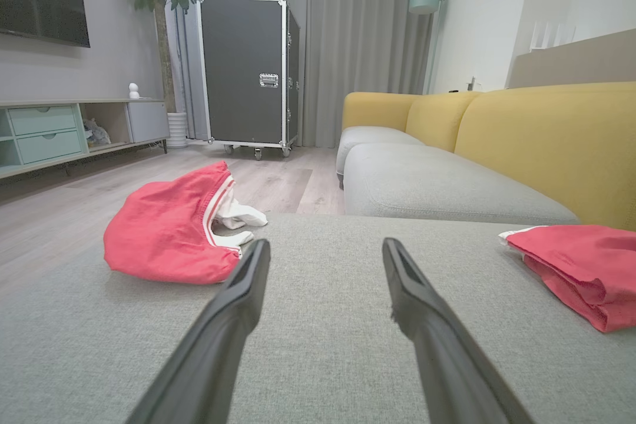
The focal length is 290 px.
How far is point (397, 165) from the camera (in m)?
1.008
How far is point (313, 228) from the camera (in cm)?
43.7
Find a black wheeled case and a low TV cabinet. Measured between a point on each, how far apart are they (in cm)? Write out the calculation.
Black wheeled case: at (248, 73), depth ≈ 245.1 cm
Low TV cabinet: at (36, 132), depth ≈ 153.0 cm
Offset across the image ≈ 123.8 cm
Depth offset = 245.1 - 153.0 = 92.1 cm
Distance = √(offset across the image² + depth offset²) = √(123.8² + 92.1²) = 154.3 cm
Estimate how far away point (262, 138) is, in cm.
266.7
